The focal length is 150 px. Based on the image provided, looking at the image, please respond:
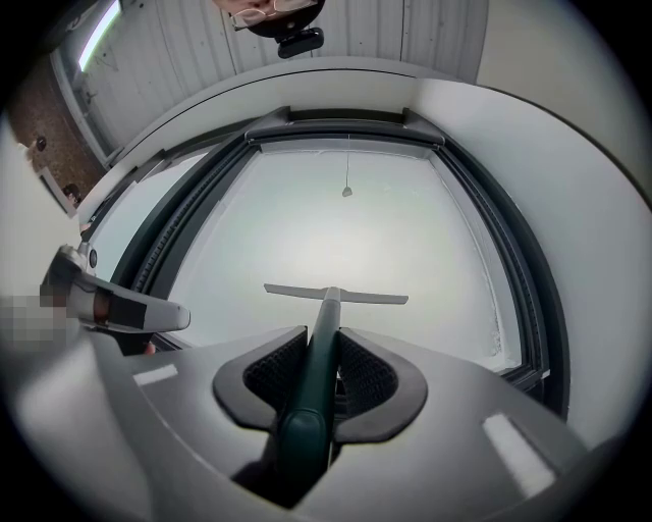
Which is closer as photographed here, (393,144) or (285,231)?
(285,231)

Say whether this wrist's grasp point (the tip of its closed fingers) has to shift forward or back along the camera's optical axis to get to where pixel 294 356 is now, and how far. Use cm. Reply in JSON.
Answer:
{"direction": "back", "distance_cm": 2.4}

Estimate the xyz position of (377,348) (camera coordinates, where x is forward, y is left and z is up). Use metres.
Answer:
(0.070, -0.025, -0.046)

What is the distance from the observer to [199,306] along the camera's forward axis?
0.247m

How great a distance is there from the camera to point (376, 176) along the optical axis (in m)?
0.441

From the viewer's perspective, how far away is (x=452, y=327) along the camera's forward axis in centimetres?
21.4

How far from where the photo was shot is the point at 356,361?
7.8cm

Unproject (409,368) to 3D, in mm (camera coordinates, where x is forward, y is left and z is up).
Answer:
(52, -34, -47)

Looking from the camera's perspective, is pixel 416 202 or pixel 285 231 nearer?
pixel 285 231

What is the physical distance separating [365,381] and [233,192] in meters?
0.555

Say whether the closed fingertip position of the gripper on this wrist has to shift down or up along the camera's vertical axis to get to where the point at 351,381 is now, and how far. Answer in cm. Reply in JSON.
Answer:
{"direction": "down", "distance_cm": 2.3}

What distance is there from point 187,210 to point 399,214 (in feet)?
1.743

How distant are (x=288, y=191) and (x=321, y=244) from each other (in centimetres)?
21.3

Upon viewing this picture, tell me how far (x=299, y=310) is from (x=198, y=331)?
202mm

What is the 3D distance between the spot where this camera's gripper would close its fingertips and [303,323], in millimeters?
141

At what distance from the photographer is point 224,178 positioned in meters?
0.409

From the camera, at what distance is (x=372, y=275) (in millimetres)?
273

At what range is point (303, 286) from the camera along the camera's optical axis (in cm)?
26.6

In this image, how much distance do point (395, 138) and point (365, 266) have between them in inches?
19.90

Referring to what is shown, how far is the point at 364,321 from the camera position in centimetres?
23.2

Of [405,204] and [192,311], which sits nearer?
[192,311]

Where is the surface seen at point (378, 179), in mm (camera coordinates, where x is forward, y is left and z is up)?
(432, -153, 233)

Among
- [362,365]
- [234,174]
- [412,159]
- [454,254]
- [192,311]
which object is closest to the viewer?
[362,365]

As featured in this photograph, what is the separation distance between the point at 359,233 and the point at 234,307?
11.14 inches

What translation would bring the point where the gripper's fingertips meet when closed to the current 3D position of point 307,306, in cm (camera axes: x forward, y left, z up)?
(14.1, 2.8, -2.9)

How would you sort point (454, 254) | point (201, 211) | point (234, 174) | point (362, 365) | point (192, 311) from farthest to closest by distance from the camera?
point (234, 174), point (201, 211), point (454, 254), point (192, 311), point (362, 365)

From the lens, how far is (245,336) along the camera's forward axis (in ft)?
0.726
